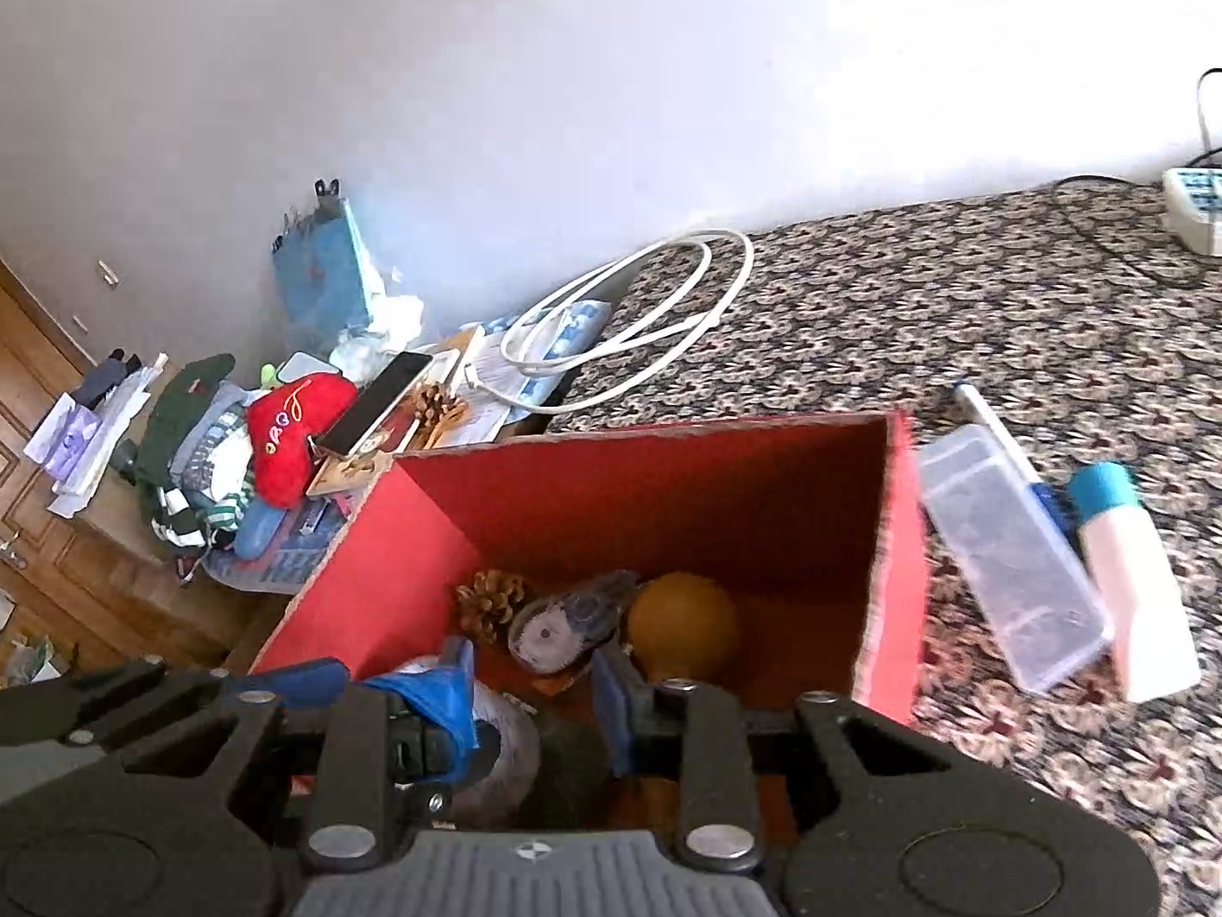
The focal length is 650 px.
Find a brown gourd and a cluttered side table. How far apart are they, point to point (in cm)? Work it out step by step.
Brown gourd: pixel (683, 625), depth ~ 29.0 cm
Cluttered side table: pixel (123, 507), depth ~ 101.3 cm
Difference in the image plane ~ 82.7 cm
Depth difference = 101.3 - 29.0 = 72.3 cm
Distance = sqrt(difference in the image plane**2 + depth difference**2) = sqrt(82.7**2 + 72.3**2) = 109.8 cm
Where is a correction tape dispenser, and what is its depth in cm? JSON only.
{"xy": [569, 625], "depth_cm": 36.1}
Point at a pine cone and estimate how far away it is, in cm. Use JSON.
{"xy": [491, 603], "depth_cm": 37.9}
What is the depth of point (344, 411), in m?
0.800
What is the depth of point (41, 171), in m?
1.106
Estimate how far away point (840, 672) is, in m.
0.270
